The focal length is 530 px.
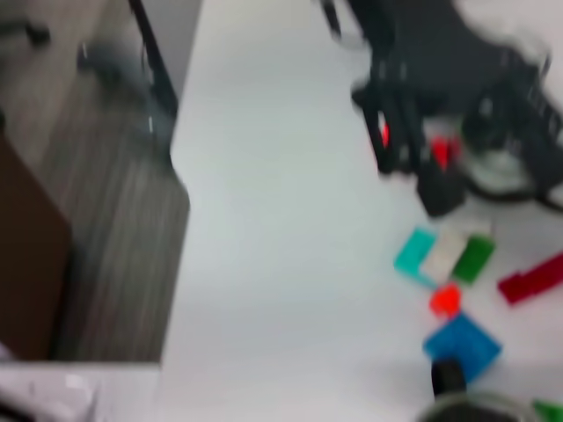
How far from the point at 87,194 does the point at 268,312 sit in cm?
124.3

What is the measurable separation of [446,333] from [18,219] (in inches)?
40.98

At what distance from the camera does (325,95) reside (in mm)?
455

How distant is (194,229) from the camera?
390 mm

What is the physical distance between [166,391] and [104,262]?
109.2 cm

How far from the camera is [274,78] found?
0.473 metres

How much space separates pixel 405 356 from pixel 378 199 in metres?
0.117

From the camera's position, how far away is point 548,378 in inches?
12.03

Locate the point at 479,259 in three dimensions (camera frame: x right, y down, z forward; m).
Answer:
(0.123, 0.029, 0.341)

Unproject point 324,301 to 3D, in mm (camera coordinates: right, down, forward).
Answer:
(24, 57, 346)

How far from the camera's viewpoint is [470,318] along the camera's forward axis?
1.058ft

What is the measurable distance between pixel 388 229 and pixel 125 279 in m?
1.061

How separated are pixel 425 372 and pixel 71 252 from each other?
3.981 ft

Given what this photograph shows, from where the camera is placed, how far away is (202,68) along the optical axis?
49.2 cm

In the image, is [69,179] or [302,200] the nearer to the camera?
[302,200]

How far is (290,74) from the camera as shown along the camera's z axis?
0.474m

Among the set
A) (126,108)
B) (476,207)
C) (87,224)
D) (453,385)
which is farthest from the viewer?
(126,108)

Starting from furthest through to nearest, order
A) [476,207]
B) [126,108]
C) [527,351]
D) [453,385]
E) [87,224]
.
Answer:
[126,108]
[87,224]
[476,207]
[527,351]
[453,385]

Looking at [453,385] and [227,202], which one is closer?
[453,385]

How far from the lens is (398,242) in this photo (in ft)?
1.201

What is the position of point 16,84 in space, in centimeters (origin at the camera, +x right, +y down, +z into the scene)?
(-87.5, -41.9, 174.2)

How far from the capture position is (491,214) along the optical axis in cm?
37.1

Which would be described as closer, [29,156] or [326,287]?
[326,287]
